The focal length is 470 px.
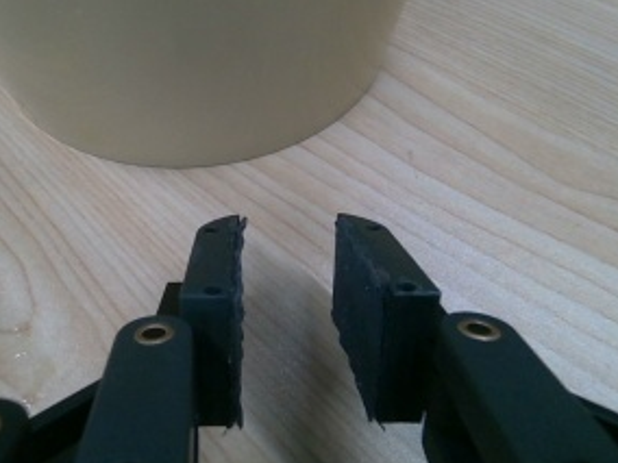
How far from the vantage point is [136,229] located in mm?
119

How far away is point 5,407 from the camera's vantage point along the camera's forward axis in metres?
0.051

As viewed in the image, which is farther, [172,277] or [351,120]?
[351,120]

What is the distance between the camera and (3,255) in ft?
0.363

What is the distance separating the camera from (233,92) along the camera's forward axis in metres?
0.111

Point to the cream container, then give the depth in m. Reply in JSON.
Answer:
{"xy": [170, 48], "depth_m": 0.096}

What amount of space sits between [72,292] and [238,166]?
0.181 feet

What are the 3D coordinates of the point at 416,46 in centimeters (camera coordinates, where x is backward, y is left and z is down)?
(-16.6, -3.6, -6.4)

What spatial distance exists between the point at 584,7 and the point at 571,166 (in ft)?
0.265

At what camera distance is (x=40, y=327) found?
0.336ft

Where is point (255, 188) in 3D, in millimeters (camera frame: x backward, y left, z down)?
(-129, 15, -12)

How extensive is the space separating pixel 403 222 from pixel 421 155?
0.080 feet

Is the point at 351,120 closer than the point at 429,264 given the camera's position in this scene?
No

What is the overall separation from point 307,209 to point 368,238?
4.4cm

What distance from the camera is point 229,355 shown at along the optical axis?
0.222 feet

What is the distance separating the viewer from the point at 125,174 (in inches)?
5.00

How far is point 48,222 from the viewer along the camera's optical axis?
11.7cm
